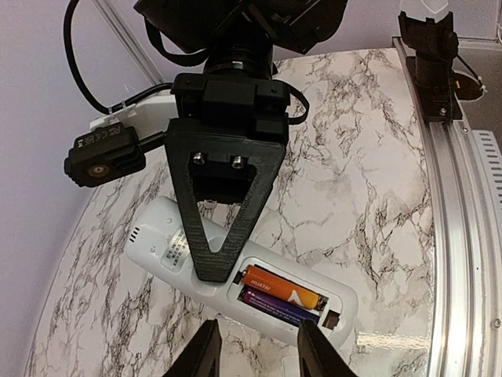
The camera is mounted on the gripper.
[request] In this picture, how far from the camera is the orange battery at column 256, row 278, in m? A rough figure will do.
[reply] roughly 0.13 metres
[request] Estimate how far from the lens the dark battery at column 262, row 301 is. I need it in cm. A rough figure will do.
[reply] roughly 13 centimetres
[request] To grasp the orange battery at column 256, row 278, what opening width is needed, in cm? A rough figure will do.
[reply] roughly 1 centimetre
